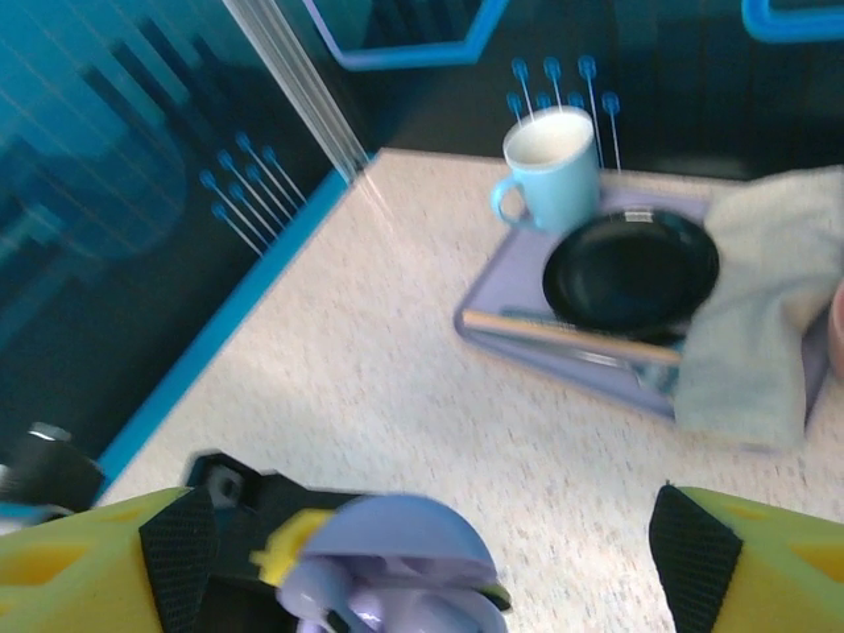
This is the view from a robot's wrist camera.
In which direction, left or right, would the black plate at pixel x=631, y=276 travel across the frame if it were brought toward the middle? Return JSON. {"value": "left"}
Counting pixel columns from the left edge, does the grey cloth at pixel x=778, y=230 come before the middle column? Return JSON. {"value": "no"}
